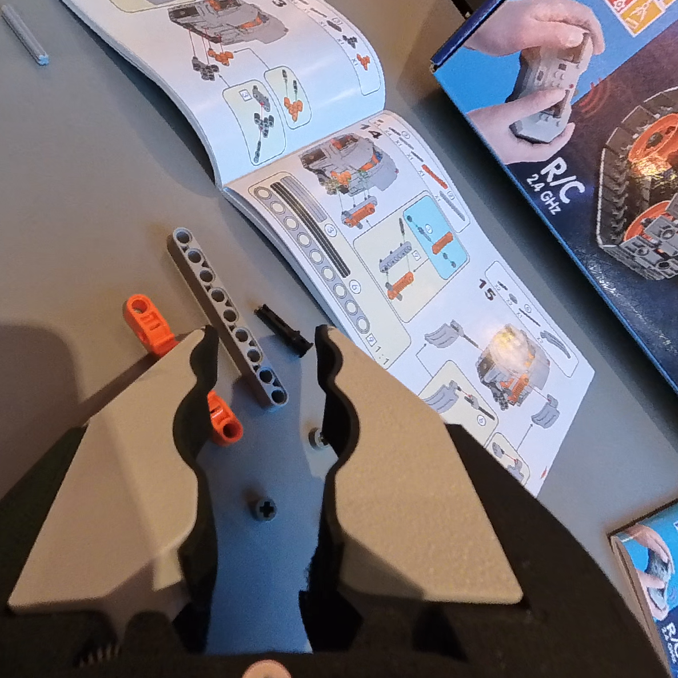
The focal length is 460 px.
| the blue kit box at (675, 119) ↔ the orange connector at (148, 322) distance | 24.7 centimeters |
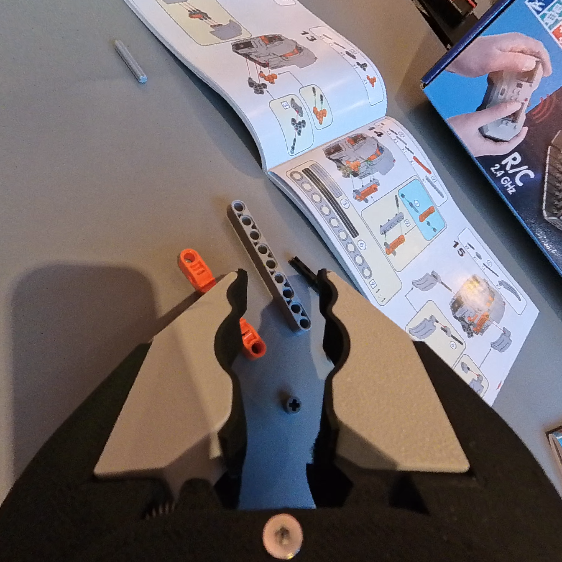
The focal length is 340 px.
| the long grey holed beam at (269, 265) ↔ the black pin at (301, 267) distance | 1.7 centimeters |
